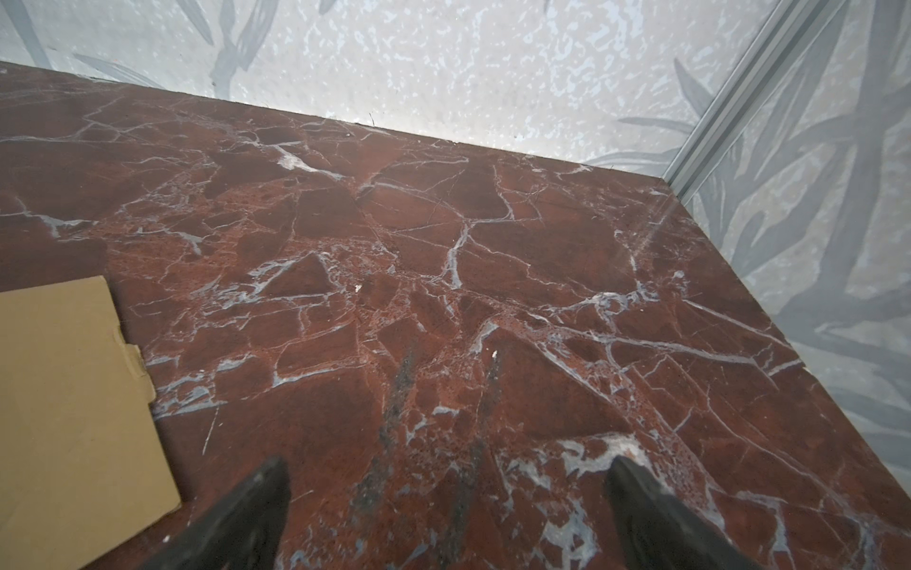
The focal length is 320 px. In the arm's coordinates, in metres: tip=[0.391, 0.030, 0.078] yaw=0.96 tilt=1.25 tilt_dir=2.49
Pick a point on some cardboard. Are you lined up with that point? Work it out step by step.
Cardboard: pixel (87, 481)
Going straight down, the gripper lands at: (418, 524)
Offset right in the picture ≈ -0.142 m
Offset up in the picture ≈ 0.011 m
Picture right, in the arm's axes = (cos(yaw), sin(yaw)) = (cos(0.96), sin(0.96)) = (0.574, 0.819)
Picture up, in the arm's axes = (-sin(yaw), cos(yaw)) = (-0.819, 0.574)
Move = offset right × picture right + offset up × picture up = -0.142 × (0.574, 0.819) + 0.011 × (-0.819, 0.574) = (-0.091, -0.110) m
New position = tip + move = (0.391, 0.030) + (-0.091, -0.110) = (0.300, -0.080) m
Length of the move = √((-0.091)² + (-0.110)²) = 0.143 m
Lined up (within 0.02 m)? 0.143 ≥ 0.02, so no
